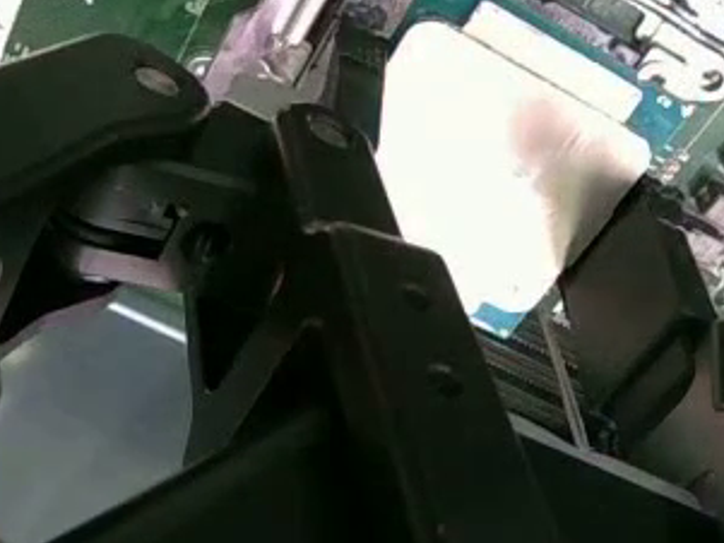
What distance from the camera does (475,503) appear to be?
0.068 meters

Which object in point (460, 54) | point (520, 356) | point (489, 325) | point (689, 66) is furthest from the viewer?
point (520, 356)

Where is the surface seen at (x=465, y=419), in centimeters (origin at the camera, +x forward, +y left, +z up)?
(7.5, -0.8, -1.1)

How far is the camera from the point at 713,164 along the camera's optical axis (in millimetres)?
210

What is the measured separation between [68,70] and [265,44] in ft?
0.334

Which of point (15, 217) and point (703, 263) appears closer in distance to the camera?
point (15, 217)

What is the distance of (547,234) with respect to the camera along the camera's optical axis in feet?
0.497

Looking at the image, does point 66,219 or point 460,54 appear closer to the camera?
point 66,219

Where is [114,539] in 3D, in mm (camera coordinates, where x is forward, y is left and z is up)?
(63, 16, -17)

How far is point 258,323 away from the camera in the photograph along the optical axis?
10.7 centimetres

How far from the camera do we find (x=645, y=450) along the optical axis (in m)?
0.115

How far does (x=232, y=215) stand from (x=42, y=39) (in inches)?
4.93

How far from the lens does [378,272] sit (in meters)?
0.087

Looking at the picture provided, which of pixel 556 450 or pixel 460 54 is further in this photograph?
pixel 460 54

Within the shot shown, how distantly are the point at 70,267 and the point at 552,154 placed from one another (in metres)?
0.074

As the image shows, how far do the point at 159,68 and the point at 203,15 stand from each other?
0.100m

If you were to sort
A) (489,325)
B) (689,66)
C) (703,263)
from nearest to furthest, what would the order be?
(489,325), (689,66), (703,263)

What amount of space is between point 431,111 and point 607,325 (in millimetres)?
41

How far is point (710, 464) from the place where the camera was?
0.097 m

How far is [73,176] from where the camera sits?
3.63 inches

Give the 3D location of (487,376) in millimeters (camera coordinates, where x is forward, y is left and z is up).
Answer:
(81, -11, -9)

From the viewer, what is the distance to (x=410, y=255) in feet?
0.299
